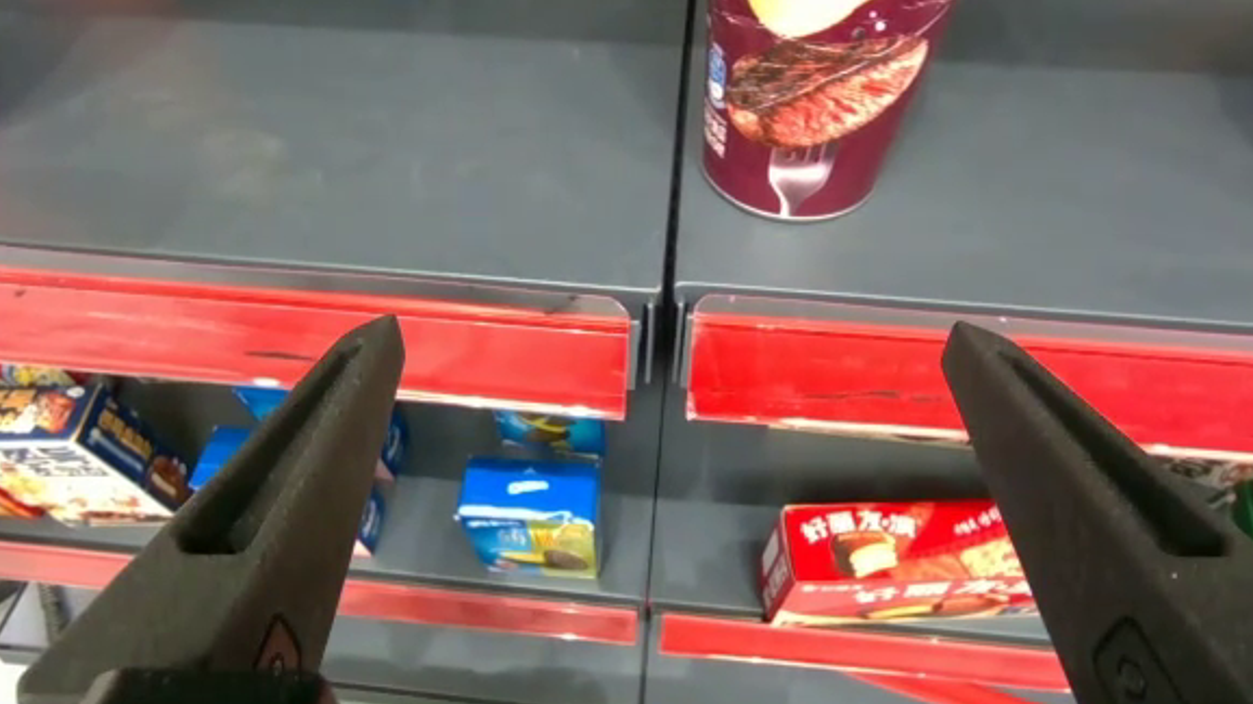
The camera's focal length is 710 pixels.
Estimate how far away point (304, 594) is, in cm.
8.3
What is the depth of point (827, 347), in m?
0.226
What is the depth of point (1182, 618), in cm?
6.9
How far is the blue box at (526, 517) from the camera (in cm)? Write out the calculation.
True span ≈ 9.7 cm
Edge pixels: (456, 515), (597, 520)
Span in pixels = √((597 - 456)² + (520 - 515)²) = 141 px
Depth = focal length × true span / span in pixels = 710 × 9.7 / 141 = 48.8 cm
